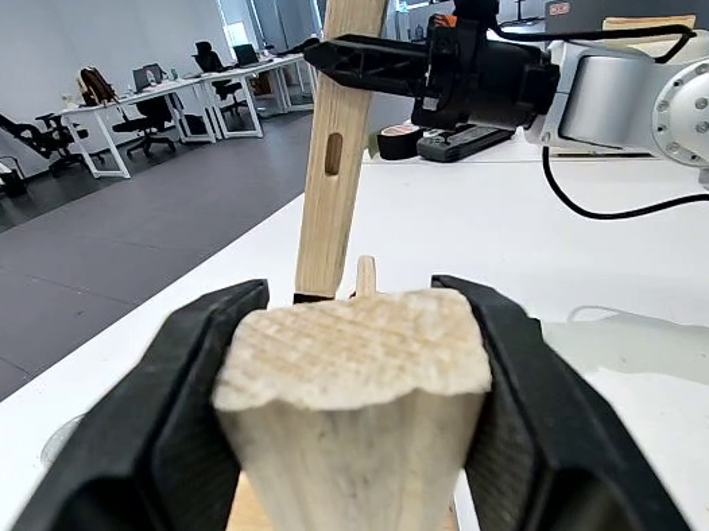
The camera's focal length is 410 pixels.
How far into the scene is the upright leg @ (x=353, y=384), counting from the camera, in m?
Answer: 0.063 metres.
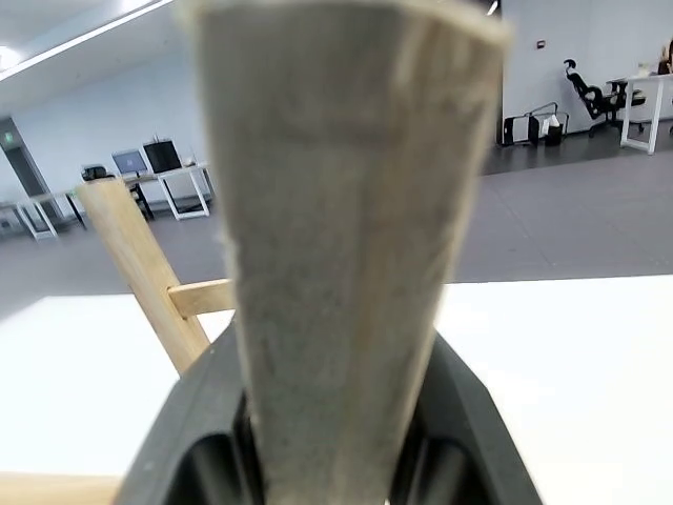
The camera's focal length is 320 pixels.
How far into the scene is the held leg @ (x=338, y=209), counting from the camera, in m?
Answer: 0.044 metres.
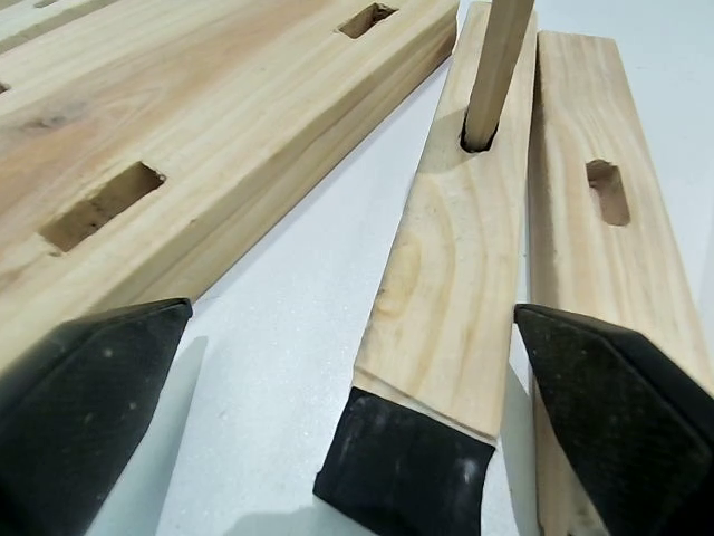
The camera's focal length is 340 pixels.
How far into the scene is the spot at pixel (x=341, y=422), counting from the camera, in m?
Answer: 0.076 metres.
